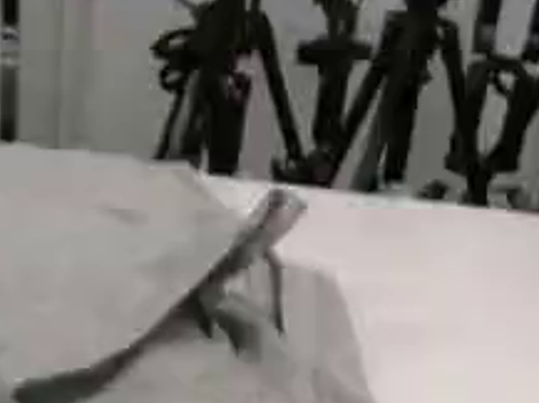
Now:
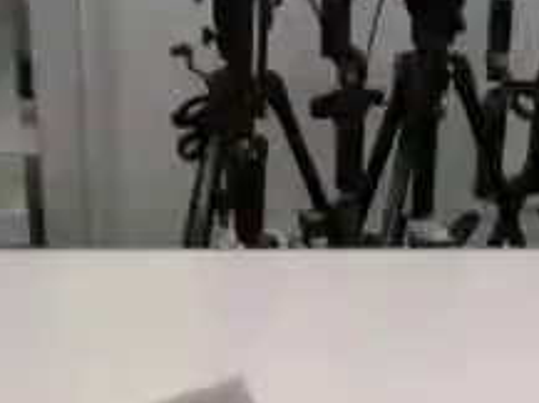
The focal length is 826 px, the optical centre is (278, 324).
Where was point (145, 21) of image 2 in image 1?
out of view
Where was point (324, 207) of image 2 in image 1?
[298, 158]
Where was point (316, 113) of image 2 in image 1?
[302, 58]
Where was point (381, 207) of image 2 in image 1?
[353, 166]
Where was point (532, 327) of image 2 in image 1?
[514, 282]
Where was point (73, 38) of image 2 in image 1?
out of view
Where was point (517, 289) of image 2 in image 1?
[499, 247]
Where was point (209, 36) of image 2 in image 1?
out of view
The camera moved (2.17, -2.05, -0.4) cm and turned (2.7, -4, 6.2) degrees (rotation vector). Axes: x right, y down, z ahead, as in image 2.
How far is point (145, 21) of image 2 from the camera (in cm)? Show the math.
In image 1: out of view, so can't triangulate
Depth ≈ 144.0 cm
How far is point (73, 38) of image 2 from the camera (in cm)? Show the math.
In image 1: out of view, so can't triangulate
Depth ≈ 134.5 cm
